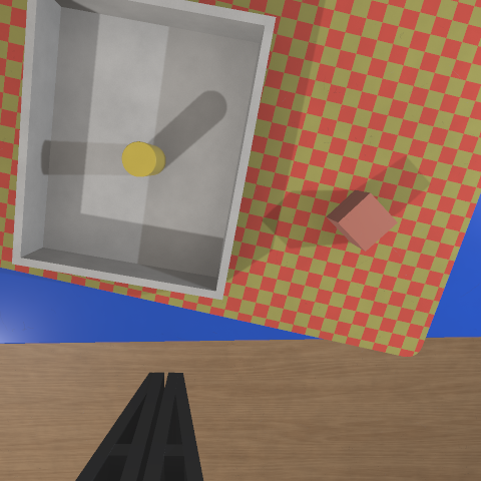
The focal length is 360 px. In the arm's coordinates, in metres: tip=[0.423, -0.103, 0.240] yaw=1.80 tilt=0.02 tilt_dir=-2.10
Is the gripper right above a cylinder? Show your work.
Cylinder: pixel (143, 159)
Spot straight below the gripper: (206, 228)
Error right in the image: about -0.051 m
Error up in the image: about 0.065 m
Image right, in the arm's axes = (cos(yaw), sin(yaw)) = (cos(1.80), sin(1.80)) = (-0.227, 0.974)
Image up, in the arm's axes = (-sin(yaw), cos(yaw)) = (-0.974, -0.227)
Move = error right * image right + error up * image up = -0.051 * (-0.227, 0.974) + 0.065 * (-0.974, -0.227) = (-0.052, -0.064) m
New position = tip + move = (0.423, -0.103) + (-0.052, -0.064) = (0.371, -0.167) m
Distance to move = sqrt((-0.052)^2 + (-0.064)^2) = 0.082 m
Lined up (within 0.02 m)? 0.082 >= 0.02, so no
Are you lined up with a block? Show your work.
Block: pixel (362, 219)
Spot straight below the gripper: (206, 228)
Error right in the image: about 0.140 m
Error up in the image: about 0.016 m
Image right, in the arm's axes = (cos(yaw), sin(yaw)) = (cos(1.80), sin(1.80)) = (-0.227, 0.974)
Image up, in the arm's axes = (-sin(yaw), cos(yaw)) = (-0.974, -0.227)
Move = error right * image right + error up * image up = 0.140 * (-0.227, 0.974) + 0.016 * (-0.974, -0.227) = (-0.047, 0.133) m
New position = tip + move = (0.423, -0.103) + (-0.047, 0.133) = (0.376, 0.030) m
Distance to move = sqrt((-0.047)^2 + 0.133^2) = 0.141 m
Lined up (within 0.02 m)? 0.141 >= 0.02, so no
